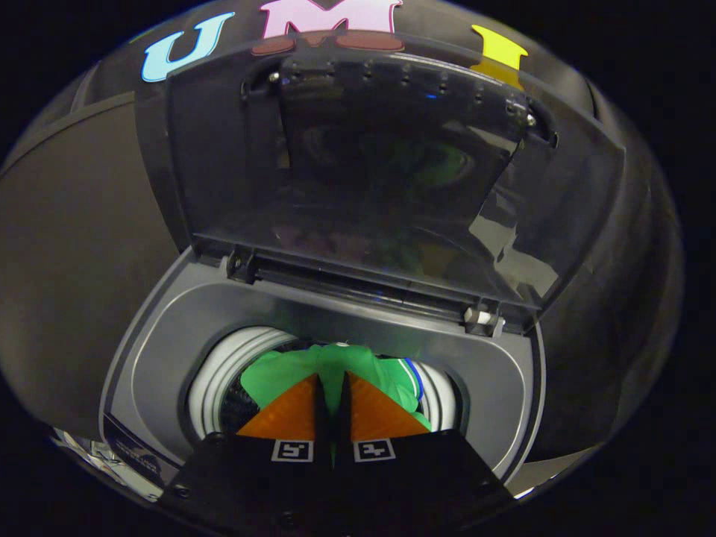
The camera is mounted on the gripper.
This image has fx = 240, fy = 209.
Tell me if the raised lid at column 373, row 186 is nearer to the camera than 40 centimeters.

Yes

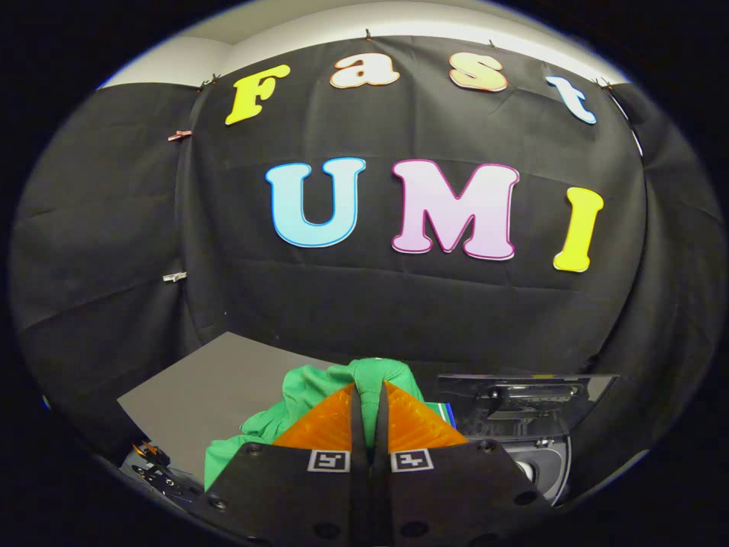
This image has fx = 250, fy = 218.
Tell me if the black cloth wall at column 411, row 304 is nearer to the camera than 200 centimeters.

Yes

